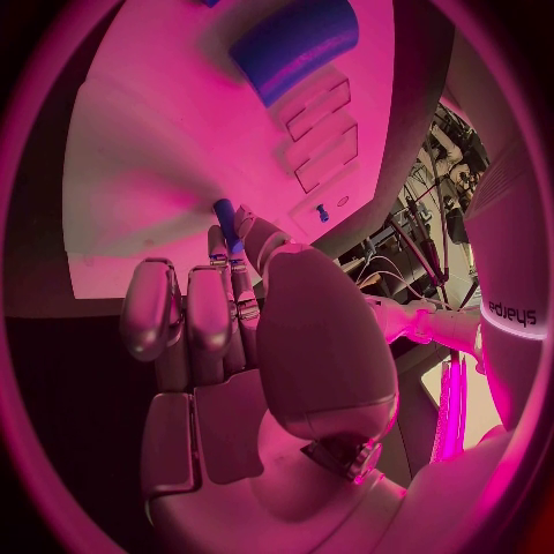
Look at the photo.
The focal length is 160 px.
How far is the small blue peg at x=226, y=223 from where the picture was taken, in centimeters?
12.3cm.
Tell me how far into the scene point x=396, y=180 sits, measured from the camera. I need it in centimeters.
26.5cm.
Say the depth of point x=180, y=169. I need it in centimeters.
9.1cm.
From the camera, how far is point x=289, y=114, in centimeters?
8.8cm.
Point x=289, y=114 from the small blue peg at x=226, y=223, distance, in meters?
0.084m.
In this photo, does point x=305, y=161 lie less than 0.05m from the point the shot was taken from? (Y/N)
N.
